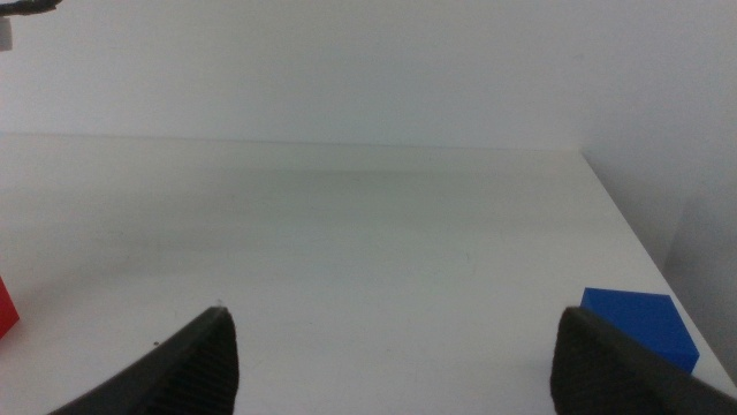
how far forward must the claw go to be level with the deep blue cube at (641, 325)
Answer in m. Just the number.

0.143

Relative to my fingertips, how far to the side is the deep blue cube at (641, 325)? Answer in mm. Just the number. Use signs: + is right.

+140

